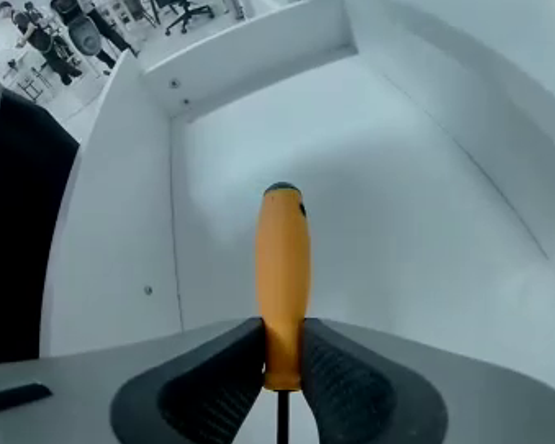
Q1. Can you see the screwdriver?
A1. Yes.

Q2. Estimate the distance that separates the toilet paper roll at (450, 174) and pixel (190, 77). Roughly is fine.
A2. I can't tell, because I don't see any toilet paper roll.

